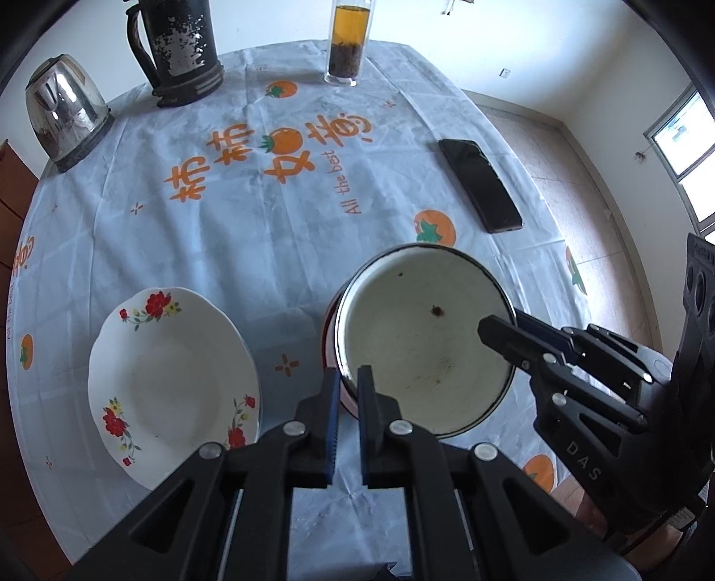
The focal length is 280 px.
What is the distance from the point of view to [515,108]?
5.801ft

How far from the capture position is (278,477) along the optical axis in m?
0.06

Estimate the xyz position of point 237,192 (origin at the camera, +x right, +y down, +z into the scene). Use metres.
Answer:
(-0.128, -0.129, 0.273)

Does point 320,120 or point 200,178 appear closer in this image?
point 200,178

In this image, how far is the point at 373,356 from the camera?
0.556ft

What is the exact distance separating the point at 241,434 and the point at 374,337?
12.4 centimetres

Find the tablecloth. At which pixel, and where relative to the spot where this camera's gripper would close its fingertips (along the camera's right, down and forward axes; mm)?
(233, 233), offset (-121, -110, 129)

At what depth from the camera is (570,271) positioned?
316 mm

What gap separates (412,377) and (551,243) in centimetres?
33.7

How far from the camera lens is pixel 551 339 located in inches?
4.88

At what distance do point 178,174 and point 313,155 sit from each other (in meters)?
0.18

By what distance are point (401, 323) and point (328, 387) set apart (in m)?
0.08

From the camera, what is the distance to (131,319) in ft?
0.61

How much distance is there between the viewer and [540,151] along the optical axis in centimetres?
172.2

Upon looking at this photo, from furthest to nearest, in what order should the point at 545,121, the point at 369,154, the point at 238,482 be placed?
1. the point at 545,121
2. the point at 369,154
3. the point at 238,482

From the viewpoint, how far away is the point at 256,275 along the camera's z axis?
0.823 feet

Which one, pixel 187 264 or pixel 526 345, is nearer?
pixel 526 345

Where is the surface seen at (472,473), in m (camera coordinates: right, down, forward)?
(0.035, 0.048, 0.061)
